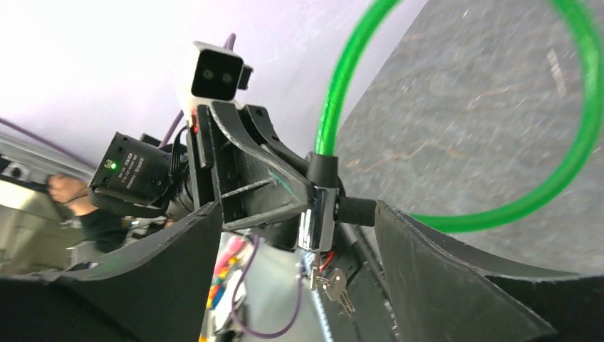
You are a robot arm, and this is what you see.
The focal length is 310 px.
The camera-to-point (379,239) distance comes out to 142 mm.
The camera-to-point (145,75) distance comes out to 656 mm.
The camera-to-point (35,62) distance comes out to 610 mm.
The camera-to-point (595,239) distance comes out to 251 mm.
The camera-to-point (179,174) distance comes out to 290 mm.
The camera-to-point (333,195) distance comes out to 181 mm.
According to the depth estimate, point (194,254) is 111 mm from the camera.
